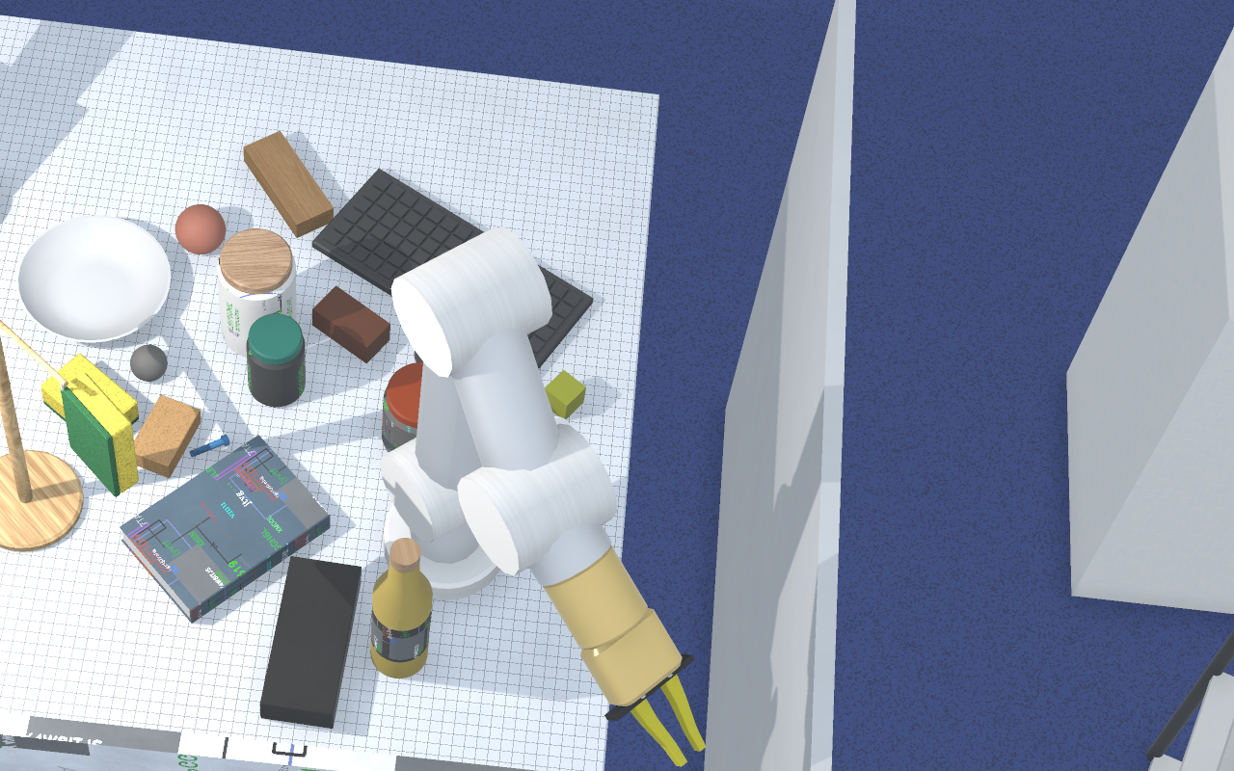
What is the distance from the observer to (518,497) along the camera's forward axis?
7.434ft

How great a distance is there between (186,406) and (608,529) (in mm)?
477

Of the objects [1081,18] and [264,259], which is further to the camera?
[1081,18]

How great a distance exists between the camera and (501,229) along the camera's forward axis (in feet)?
7.536

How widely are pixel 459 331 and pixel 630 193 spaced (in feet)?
2.565

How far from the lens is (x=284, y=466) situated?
272.2 cm

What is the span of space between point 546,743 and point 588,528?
1.309 feet

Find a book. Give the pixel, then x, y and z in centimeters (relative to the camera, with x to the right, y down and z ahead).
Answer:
(225, 528), at (-41.3, 15.1, 267.7)

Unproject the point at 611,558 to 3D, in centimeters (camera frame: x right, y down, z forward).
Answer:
(-0.5, 15.8, 232.0)

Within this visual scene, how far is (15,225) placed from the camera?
2.882 metres

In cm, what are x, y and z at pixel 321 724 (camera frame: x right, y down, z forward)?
(-30.2, 34.7, 259.9)

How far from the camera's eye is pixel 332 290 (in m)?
2.839

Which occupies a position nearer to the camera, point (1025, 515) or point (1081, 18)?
point (1025, 515)

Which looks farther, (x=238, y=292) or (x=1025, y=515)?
(x=1025, y=515)

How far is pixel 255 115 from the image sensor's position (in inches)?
117.91

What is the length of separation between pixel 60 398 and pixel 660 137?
1.446m

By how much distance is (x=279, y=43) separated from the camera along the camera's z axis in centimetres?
396.9

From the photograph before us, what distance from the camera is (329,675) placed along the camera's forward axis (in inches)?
102.20
